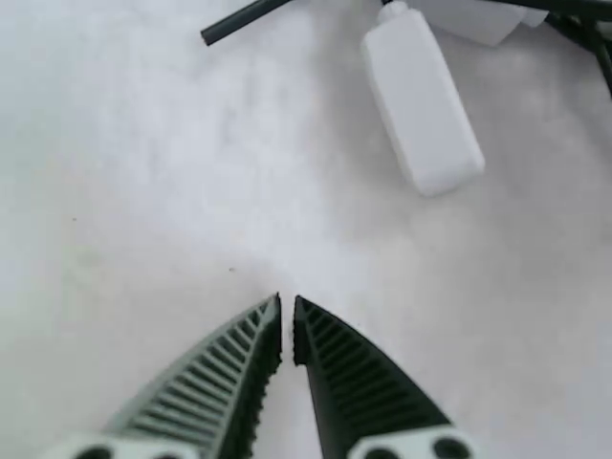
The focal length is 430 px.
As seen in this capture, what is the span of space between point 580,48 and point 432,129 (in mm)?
61

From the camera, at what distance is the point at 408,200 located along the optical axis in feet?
0.477

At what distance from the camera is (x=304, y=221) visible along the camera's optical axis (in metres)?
0.147

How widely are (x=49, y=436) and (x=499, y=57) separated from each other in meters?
0.197

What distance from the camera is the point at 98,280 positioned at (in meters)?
0.149

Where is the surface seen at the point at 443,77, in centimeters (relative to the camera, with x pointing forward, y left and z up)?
(13.2, -4.4, 4.5)

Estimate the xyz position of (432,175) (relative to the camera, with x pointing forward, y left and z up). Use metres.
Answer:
(0.133, -0.041, 0.015)

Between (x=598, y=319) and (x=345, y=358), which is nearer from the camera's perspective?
(x=345, y=358)

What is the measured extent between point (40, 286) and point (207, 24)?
0.106 metres

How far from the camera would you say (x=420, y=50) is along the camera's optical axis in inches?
5.24

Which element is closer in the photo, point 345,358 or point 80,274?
point 345,358

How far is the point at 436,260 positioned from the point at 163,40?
0.118m

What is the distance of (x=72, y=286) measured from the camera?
14.9cm

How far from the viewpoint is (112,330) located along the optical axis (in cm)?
14.8

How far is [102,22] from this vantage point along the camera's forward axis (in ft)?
0.487

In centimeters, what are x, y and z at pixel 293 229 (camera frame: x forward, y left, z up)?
(14.7, 0.2, -0.1)

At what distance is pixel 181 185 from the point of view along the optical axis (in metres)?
0.149

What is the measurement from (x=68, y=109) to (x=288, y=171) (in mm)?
78

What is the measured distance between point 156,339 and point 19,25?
117mm

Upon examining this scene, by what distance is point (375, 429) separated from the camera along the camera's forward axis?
0.271 feet
